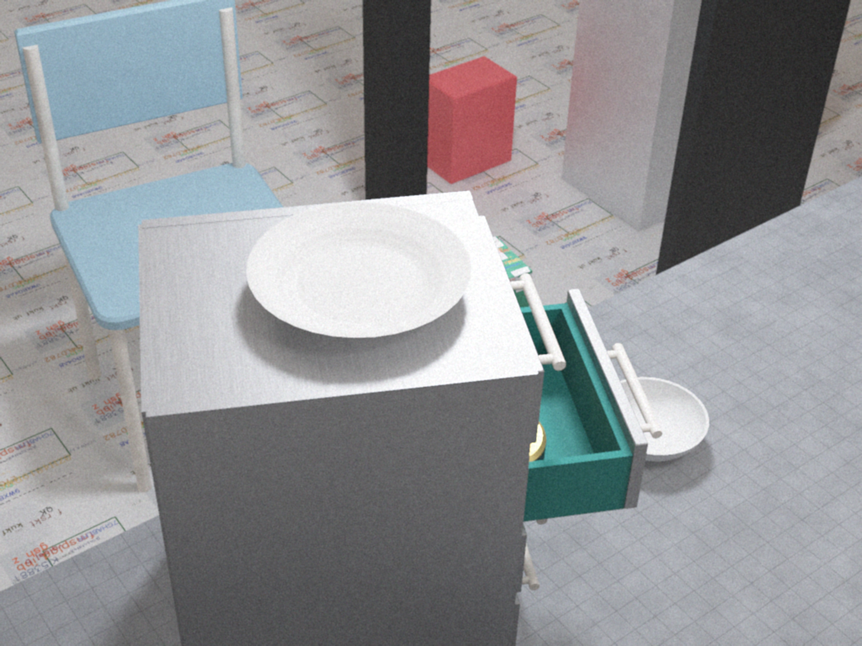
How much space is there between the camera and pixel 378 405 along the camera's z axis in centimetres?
100.0

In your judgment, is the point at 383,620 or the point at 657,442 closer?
the point at 383,620

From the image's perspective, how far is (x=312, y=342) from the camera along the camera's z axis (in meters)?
1.035

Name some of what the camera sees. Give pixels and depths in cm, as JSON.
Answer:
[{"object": "plate", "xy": [359, 269], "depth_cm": 110.5}]

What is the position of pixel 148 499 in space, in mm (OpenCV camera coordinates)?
(-575, 359, 2587)

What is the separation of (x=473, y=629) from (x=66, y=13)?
3.565 metres

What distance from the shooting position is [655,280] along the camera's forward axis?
1.794 metres

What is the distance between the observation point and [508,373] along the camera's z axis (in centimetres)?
101.0

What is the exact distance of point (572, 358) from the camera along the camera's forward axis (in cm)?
126.6

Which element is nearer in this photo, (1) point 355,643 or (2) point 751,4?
(1) point 355,643

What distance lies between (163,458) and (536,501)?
34.3cm

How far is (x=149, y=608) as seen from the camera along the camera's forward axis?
1.337 m

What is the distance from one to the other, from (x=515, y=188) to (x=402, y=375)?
8.324ft

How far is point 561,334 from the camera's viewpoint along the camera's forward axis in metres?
1.295

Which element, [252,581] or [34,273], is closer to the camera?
[252,581]

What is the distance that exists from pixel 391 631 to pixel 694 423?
0.530m

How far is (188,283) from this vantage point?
3.581ft

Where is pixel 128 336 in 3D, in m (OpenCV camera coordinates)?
(-0.710, 0.033, 2.978)
